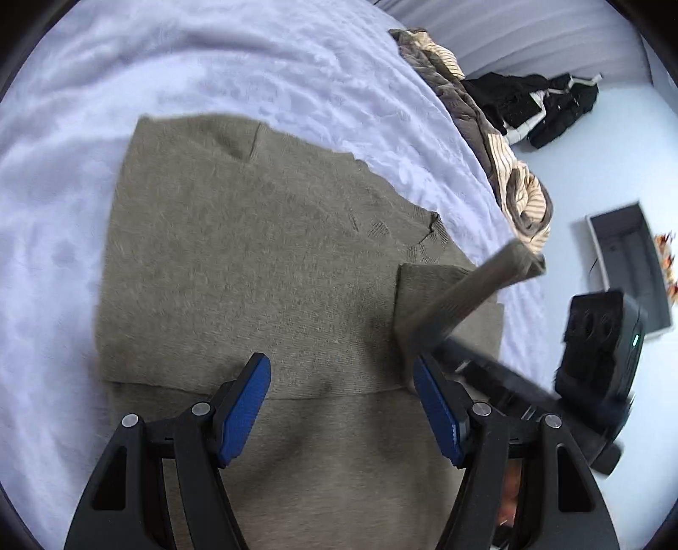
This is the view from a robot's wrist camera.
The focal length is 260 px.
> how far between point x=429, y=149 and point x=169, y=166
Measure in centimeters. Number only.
36.7
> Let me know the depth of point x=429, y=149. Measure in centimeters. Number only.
35.9
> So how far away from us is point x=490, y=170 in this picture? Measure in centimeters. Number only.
53.0
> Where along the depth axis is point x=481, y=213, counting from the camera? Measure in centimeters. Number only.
44.8
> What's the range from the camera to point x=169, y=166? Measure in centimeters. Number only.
13.1
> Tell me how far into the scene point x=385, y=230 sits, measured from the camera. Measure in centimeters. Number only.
25.9
